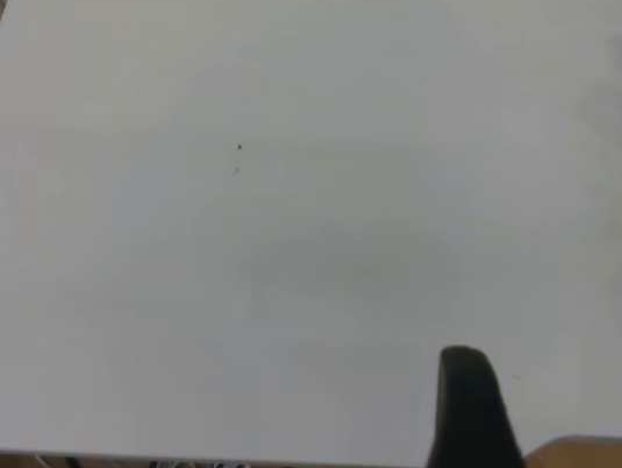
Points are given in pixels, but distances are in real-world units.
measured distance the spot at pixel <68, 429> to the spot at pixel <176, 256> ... 0.137m
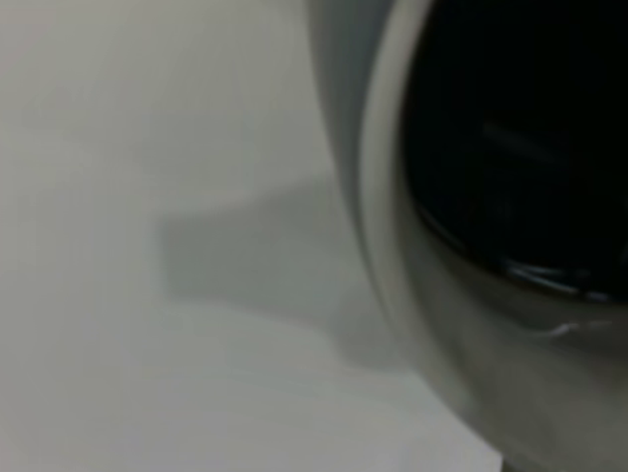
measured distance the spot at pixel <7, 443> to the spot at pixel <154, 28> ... 0.139m
